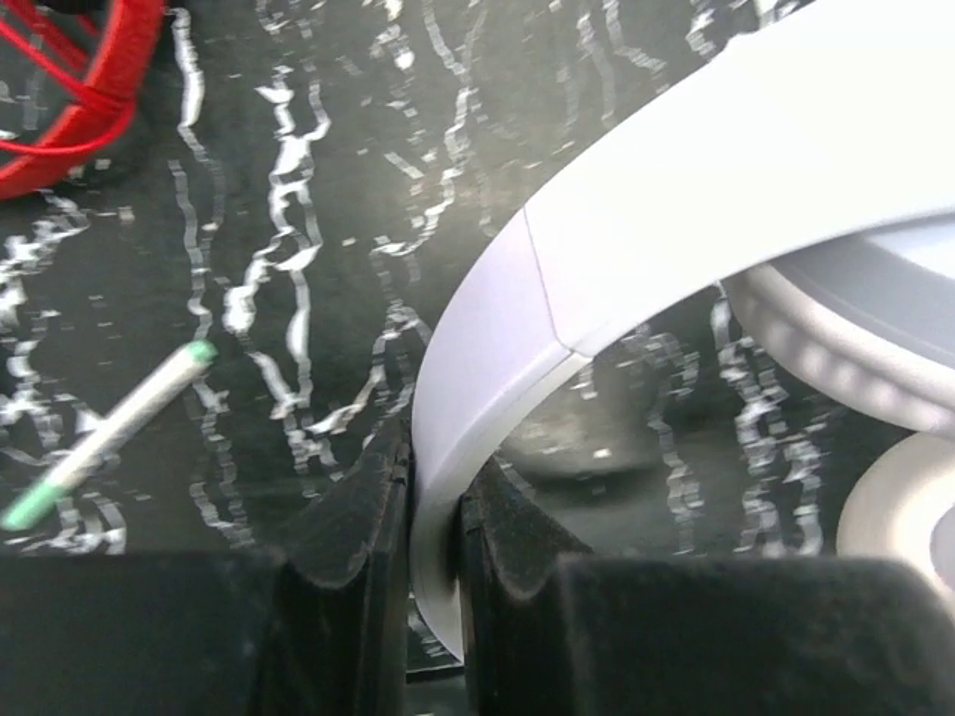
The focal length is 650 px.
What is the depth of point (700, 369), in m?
0.30
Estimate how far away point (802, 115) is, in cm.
7.6
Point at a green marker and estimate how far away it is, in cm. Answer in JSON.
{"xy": [190, 358], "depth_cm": 28.6}
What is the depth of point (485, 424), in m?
0.09
